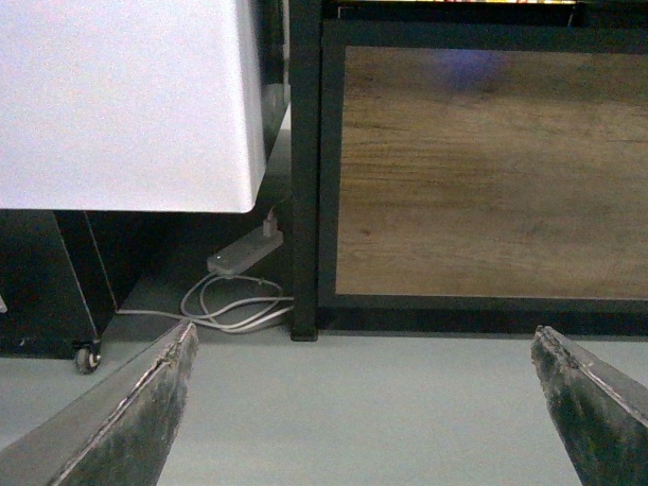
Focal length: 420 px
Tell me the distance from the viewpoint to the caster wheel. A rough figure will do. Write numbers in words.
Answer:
seventy-seven centimetres
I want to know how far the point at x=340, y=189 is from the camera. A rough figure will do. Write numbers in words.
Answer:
sixty-six centimetres
